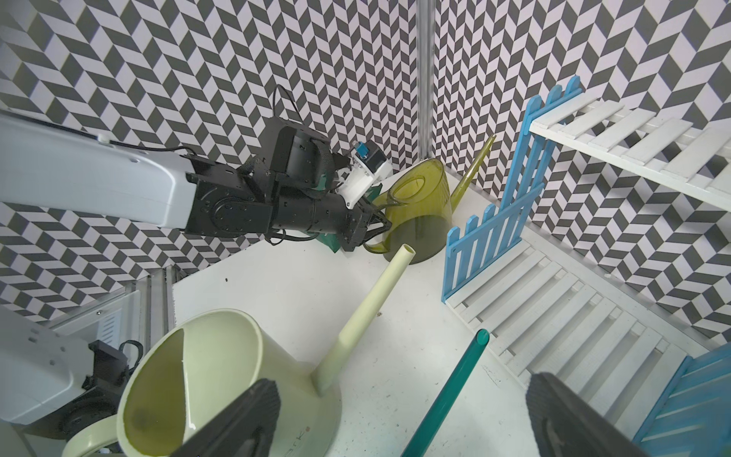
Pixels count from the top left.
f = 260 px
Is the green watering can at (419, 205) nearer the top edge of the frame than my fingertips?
Yes.
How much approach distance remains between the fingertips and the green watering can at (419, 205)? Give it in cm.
About 37.9 cm.
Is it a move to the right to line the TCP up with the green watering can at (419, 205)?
Yes.
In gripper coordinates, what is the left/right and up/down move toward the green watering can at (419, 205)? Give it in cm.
Right by 6.7 cm / down by 7.4 cm.
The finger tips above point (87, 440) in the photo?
Yes.
